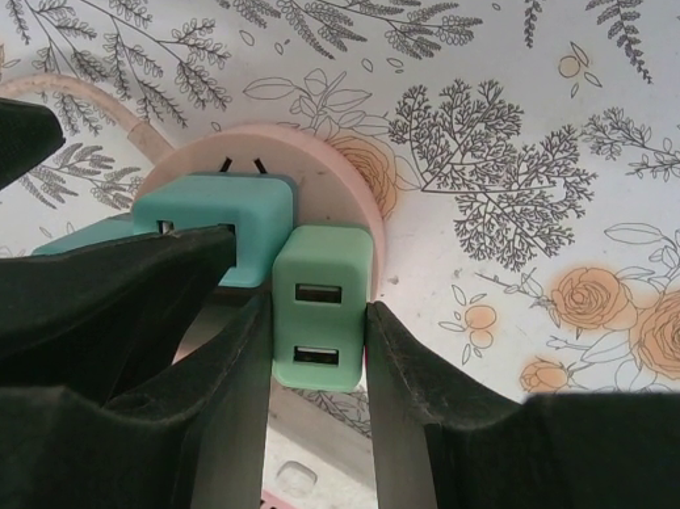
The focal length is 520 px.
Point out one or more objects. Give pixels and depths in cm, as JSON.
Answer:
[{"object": "pink socket", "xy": [336, 169], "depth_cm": 18.5}, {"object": "green plug", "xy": [320, 305], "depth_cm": 13.8}]

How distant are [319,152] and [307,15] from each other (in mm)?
53

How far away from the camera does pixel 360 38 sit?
0.191 metres

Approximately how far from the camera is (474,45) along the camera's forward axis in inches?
7.33

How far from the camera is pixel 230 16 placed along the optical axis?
19.5cm

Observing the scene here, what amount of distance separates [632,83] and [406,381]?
0.513 ft

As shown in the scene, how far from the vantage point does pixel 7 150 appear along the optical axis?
143 millimetres

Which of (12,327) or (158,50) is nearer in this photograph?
(12,327)

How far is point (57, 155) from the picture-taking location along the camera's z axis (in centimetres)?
22.4

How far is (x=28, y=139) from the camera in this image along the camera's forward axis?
0.483ft

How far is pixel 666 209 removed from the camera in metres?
0.195

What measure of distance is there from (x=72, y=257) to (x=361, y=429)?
18.6cm

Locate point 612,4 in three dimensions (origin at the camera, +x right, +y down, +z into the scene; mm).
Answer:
(93, -86, 176)

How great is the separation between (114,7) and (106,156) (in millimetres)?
61

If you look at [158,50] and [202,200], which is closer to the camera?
[202,200]

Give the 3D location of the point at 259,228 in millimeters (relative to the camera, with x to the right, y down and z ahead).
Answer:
(-22, -7, 141)

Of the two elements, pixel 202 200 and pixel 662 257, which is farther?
pixel 662 257

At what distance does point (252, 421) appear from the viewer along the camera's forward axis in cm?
9.3
